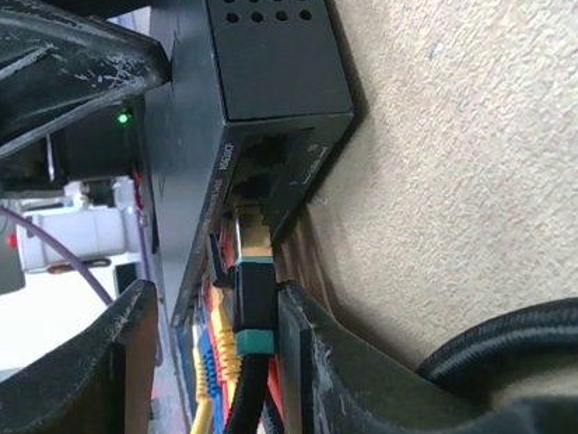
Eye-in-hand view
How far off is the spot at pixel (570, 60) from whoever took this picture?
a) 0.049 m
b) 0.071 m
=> b) 0.071 m
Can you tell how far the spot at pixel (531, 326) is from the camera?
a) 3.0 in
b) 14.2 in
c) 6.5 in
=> a) 3.0 in
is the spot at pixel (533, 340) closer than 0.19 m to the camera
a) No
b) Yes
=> b) Yes
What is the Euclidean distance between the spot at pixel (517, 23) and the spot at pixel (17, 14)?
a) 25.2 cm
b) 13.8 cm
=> b) 13.8 cm
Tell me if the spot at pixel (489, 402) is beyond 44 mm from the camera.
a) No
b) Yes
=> b) Yes
